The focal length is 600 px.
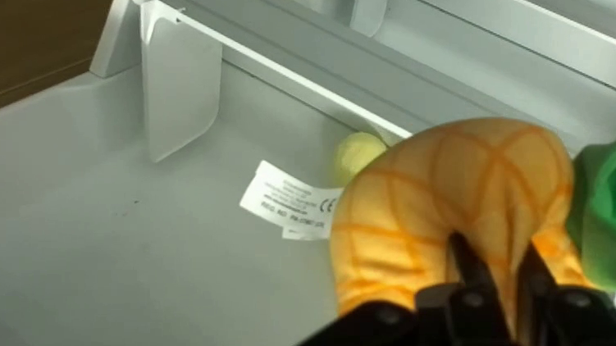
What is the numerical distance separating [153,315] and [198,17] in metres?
0.212

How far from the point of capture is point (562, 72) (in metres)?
0.715

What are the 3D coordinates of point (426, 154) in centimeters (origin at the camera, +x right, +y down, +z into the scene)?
(3.6, -0.6, 17.9)

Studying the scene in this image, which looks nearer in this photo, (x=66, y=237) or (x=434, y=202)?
(x=434, y=202)

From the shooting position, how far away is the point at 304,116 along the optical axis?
0.535m

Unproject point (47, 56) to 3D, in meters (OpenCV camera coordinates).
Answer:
(-0.394, -0.176, 0.980)

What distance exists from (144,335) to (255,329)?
0.248 ft

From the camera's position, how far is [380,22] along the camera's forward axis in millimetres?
820

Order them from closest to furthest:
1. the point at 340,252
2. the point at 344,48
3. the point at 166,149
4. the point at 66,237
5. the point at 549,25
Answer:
the point at 340,252
the point at 344,48
the point at 66,237
the point at 166,149
the point at 549,25

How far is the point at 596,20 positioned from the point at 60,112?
0.525 meters

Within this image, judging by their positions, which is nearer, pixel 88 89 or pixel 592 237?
pixel 592 237

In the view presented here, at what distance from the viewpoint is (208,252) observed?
489 mm

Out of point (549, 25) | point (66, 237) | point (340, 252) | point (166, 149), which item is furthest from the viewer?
point (549, 25)

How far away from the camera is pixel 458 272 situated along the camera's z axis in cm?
14.4

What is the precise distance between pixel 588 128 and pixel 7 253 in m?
0.634

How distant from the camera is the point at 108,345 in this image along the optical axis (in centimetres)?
41.7

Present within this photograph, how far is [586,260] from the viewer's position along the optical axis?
0.164m

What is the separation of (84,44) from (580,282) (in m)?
0.994

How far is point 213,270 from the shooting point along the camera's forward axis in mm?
476

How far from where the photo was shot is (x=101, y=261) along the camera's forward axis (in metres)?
0.466

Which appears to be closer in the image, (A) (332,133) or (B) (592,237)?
(B) (592,237)

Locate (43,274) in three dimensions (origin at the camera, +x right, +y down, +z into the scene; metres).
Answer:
(-0.187, 0.073, 0.449)

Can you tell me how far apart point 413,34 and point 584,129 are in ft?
0.839
